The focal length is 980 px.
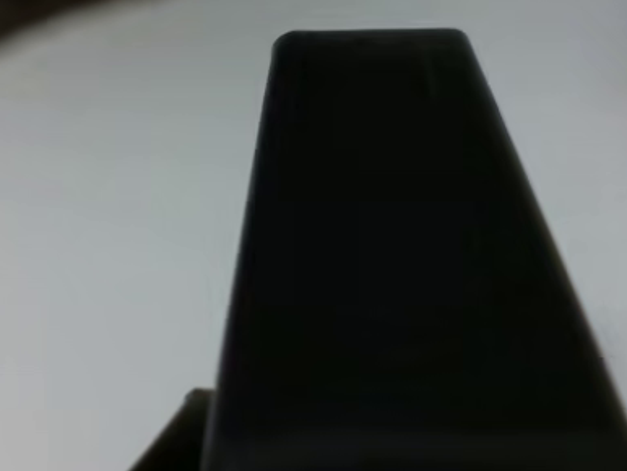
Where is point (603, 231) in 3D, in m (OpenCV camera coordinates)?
(0.086, -0.001, 0.290)

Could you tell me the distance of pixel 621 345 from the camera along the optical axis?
0.302m

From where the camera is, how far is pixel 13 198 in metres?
0.281

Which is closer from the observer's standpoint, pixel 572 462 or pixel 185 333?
pixel 572 462

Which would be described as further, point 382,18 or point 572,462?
point 382,18

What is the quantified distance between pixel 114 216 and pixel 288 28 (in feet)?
0.240

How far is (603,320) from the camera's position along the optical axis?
29.9 centimetres

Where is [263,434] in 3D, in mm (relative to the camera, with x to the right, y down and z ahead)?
(-3, 14, 70)

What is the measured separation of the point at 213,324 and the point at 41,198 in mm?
61

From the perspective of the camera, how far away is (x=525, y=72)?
0.892 feet

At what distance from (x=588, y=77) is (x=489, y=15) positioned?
1.34 inches

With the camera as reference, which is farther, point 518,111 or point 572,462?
point 518,111

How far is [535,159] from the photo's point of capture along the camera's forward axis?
28.1 cm

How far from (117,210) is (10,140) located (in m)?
0.034

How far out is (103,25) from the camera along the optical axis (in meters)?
0.264

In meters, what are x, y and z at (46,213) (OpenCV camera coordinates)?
(-0.075, -0.006, 0.283)

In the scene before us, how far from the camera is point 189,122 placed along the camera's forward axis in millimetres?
274

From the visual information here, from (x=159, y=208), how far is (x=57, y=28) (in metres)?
0.057

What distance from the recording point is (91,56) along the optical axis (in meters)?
0.267

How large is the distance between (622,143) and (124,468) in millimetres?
179

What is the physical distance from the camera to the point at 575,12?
0.266m
